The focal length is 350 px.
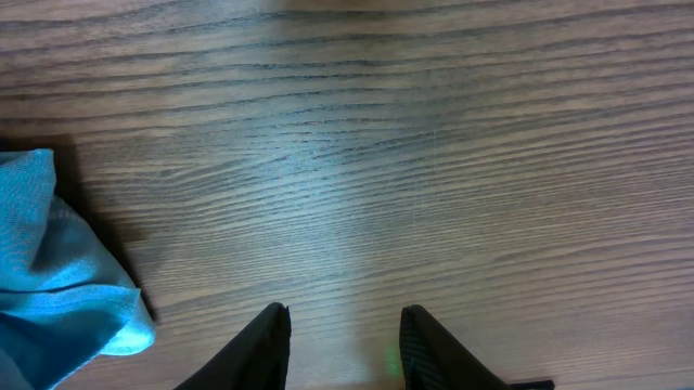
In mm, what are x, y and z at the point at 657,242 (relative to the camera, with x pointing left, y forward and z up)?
(-191, 212, -30)

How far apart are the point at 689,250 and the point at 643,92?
0.451 feet

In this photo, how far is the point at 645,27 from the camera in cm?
13.1

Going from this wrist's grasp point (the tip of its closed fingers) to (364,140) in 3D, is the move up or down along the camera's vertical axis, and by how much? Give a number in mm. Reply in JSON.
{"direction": "up", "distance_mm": 58}

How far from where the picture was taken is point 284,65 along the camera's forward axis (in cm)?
13.4

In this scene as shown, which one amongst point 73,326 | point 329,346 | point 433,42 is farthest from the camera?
point 329,346

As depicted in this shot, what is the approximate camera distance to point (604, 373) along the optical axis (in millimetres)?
330

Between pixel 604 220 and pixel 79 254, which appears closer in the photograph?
pixel 79 254

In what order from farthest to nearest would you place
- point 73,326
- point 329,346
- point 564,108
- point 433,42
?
point 329,346
point 73,326
point 564,108
point 433,42

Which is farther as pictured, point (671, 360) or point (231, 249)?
point (671, 360)

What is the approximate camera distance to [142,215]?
0.179m

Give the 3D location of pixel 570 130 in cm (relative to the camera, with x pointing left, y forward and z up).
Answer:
(-10.3, 15.8, 2.9)

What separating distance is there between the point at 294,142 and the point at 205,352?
0.206 meters

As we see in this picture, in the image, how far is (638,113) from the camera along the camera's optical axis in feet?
0.505

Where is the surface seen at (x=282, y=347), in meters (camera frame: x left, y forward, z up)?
(0.015, 0.088, -0.039)

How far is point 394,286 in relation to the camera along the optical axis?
228mm

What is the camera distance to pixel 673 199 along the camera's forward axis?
0.190 metres

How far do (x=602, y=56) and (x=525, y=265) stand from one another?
0.428ft

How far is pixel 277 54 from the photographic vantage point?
0.431 ft

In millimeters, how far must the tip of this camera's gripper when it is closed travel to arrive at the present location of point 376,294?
143

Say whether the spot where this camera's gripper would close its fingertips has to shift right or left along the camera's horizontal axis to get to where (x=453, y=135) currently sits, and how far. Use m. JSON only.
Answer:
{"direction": "right", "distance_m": 0.049}

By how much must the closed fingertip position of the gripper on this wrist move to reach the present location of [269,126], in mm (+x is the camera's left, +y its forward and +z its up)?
(31, 55, 64)

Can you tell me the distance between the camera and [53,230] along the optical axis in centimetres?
15.8

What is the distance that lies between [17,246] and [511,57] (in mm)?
211

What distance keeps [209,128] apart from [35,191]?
2.87 inches

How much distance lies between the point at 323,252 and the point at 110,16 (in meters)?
0.144
